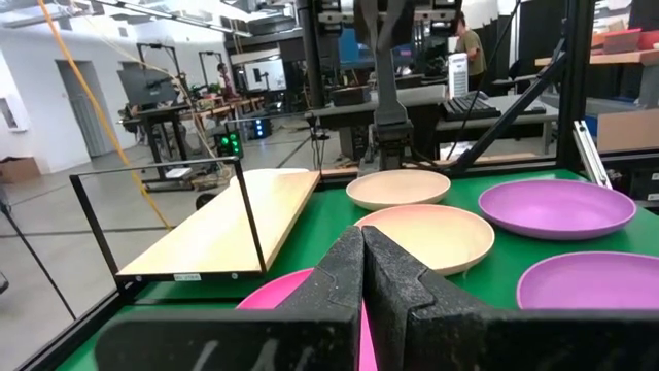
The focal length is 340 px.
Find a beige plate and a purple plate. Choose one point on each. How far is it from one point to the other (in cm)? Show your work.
Beige plate: at (389, 189), depth ≈ 67.6 cm
Purple plate: at (546, 209), depth ≈ 52.2 cm
Difference across the image ≈ 22.4 cm
Depth difference = 67.6 - 52.2 = 15.4 cm
Straight-line distance = √(difference across the image² + depth difference²) = √(22.4² + 15.4²) = 27.2 cm
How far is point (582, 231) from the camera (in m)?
0.407
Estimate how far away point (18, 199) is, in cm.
432.7
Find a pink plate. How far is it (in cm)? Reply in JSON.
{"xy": [271, 294], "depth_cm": 38.4}
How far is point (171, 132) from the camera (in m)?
4.132
